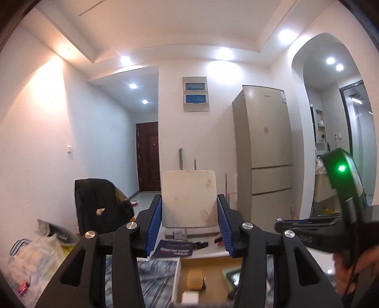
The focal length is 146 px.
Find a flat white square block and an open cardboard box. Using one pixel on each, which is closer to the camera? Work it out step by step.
Flat white square block: pixel (189, 187), depth ~ 11.8 cm
Open cardboard box: pixel (178, 282), depth ~ 30.5 cm
Depths: 11.8 < 30.5
Closer: flat white square block
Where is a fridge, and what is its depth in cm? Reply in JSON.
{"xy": [263, 154], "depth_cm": 125.6}
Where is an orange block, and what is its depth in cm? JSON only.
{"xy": [195, 280], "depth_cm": 28.3}
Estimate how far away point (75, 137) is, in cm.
162.1
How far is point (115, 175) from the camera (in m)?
2.96
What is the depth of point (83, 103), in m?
1.74
